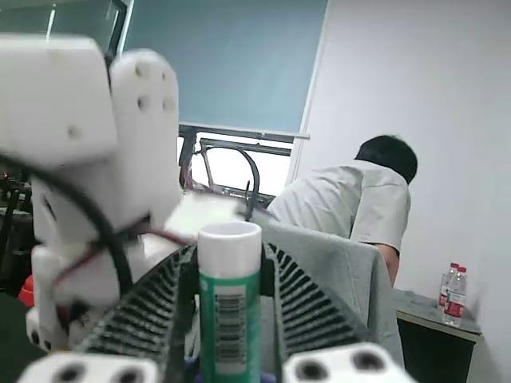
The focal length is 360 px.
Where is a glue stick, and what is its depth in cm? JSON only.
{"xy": [230, 311], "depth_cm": 11.8}
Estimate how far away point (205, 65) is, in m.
2.749
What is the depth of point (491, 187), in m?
1.810
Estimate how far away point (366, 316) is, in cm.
55.5
